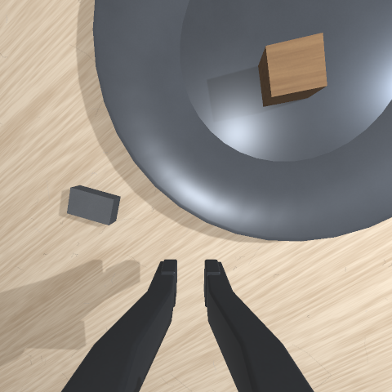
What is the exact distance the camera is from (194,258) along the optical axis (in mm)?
203

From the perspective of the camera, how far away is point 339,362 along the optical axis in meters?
0.205

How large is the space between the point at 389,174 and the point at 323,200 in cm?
4.4

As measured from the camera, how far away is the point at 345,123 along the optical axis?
0.545 ft

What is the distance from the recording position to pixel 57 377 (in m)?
0.246

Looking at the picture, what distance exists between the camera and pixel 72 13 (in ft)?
0.587

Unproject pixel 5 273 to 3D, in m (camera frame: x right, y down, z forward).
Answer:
(-0.179, 0.073, 0.230)

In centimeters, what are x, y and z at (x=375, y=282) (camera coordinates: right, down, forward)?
(14.1, 6.8, 18.8)

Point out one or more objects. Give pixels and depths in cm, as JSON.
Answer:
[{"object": "plate", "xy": [295, 147], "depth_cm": 17.3}, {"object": "block", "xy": [292, 69], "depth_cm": 13.5}]

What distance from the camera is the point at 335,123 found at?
16.7 centimetres

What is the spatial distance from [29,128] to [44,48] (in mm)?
62

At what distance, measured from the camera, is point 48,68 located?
0.619 ft

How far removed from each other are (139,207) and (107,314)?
0.355 ft

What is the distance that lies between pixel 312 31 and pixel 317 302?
20.0 cm

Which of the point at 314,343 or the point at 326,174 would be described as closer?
the point at 326,174

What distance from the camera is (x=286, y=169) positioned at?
0.575ft
